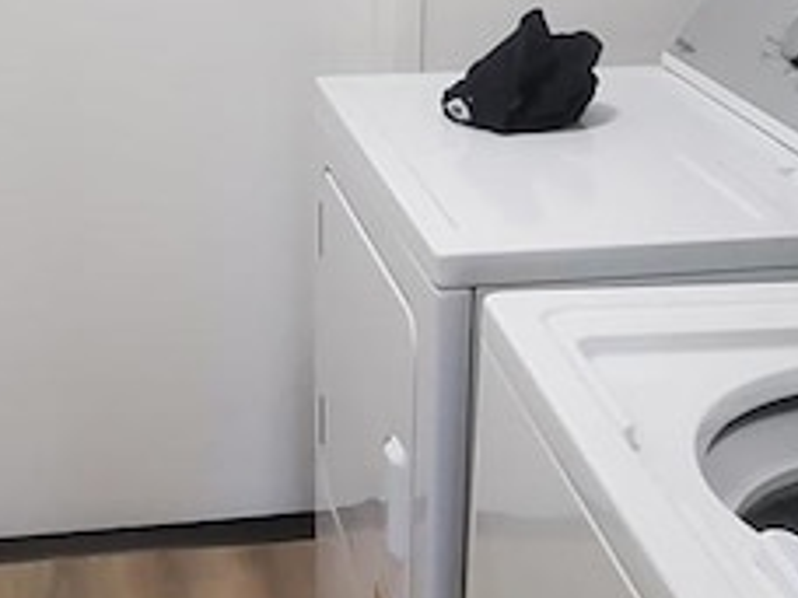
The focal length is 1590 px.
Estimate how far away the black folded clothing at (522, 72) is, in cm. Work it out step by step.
Edges: (442, 93), (597, 92)
Real size ≈ 19.8 cm
Size in the image = √((597 - 442)² + (93 - 92)²) = 155 px
Depth = focal length × real size / size in the image = 1590 × 19.8 / 155 = 203.1 cm
